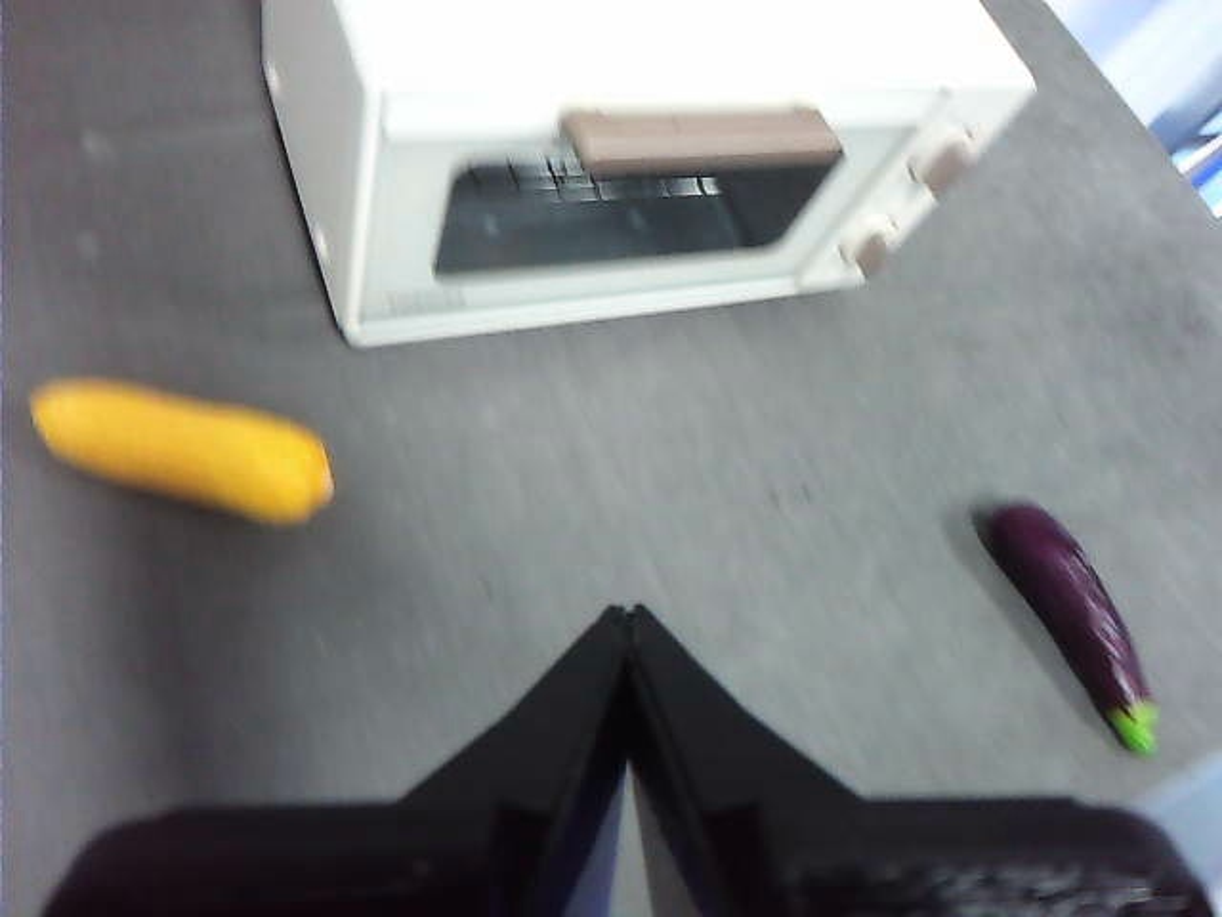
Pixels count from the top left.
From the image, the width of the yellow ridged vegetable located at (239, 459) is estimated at 4.6 cm.
